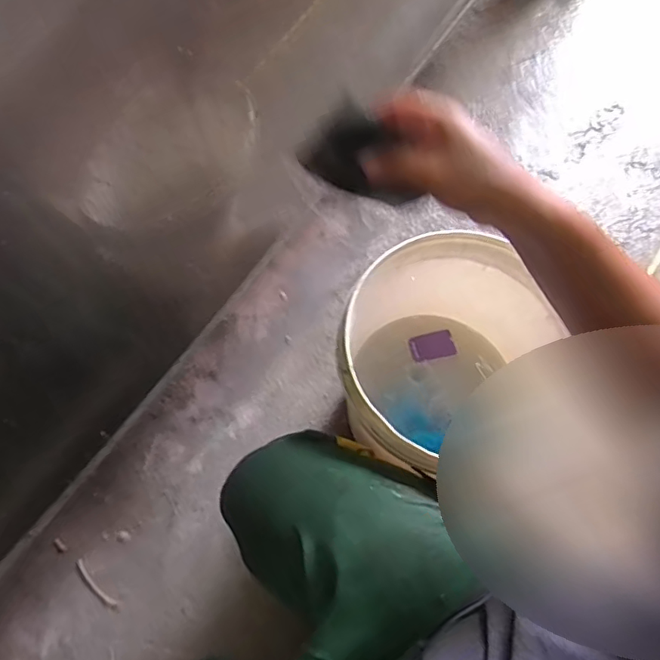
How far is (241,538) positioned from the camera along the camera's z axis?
0.66 metres

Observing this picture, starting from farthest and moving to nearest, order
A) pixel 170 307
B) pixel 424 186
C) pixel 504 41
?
1. pixel 504 41
2. pixel 170 307
3. pixel 424 186

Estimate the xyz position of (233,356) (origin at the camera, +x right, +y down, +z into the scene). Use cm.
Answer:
(-18.2, 5.1, 104.7)

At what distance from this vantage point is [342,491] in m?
0.62

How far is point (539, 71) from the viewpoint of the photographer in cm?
129.0

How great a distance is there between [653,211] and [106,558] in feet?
4.10

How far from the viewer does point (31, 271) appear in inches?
14.10

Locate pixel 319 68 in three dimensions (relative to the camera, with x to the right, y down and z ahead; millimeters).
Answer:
(-24, -566, 1198)

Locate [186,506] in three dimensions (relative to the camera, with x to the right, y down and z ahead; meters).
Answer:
(-0.249, 0.305, 0.959)

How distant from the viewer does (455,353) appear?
0.93m

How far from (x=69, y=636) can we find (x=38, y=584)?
99mm

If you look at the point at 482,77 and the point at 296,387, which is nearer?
the point at 296,387

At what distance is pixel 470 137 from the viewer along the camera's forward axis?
0.41 meters

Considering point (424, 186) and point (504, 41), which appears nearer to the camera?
point (424, 186)

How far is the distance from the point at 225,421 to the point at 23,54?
790mm

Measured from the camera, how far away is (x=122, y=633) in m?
0.90

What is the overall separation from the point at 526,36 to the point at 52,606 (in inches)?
61.10

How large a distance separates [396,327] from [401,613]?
47.1cm

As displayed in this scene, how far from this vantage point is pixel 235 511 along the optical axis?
66.5cm

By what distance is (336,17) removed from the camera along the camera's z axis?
111.8cm

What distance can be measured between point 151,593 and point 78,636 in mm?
130

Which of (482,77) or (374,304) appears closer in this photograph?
(374,304)

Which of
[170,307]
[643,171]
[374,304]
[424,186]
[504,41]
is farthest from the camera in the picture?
[504,41]
